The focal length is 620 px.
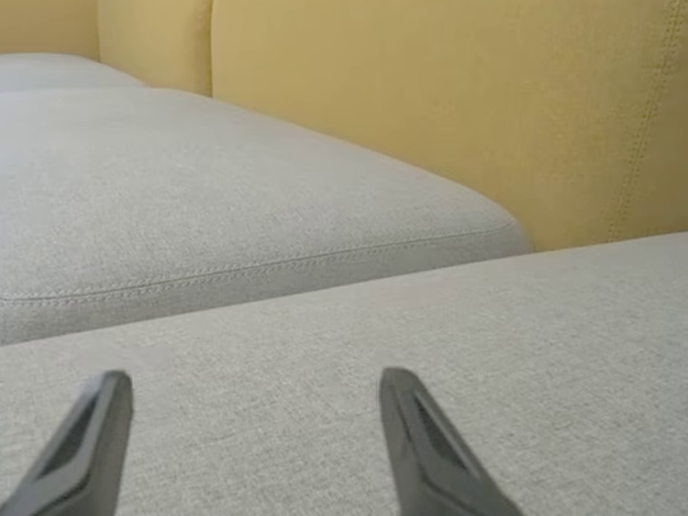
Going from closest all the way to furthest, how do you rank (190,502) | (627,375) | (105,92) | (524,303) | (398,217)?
(190,502) < (627,375) < (524,303) < (398,217) < (105,92)

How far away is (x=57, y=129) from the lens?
829 mm

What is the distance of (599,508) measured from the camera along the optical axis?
183mm

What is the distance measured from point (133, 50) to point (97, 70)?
17.4cm

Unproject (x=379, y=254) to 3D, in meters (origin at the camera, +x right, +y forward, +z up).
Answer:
(0.029, 0.560, 0.002)

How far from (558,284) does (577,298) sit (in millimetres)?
26

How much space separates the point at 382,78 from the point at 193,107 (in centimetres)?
34.1

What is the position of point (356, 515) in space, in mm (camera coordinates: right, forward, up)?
(4, 173, -74)

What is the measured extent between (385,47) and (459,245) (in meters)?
0.427

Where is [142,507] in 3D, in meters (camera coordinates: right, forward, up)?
(-0.059, 0.169, -0.073)

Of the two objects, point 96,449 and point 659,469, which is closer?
point 96,449

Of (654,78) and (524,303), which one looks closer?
(524,303)

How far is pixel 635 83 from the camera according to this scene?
0.635m

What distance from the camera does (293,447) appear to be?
20.0 cm

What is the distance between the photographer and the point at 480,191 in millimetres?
783

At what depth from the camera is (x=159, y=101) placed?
115.2 cm

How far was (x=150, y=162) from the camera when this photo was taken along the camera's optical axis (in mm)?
648

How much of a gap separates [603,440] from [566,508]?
42 millimetres

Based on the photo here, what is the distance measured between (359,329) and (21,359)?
0.514 ft

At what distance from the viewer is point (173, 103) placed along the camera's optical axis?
1.130m

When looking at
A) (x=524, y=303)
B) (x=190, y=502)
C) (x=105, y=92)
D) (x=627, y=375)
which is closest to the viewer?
(x=190, y=502)

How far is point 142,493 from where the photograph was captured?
174mm
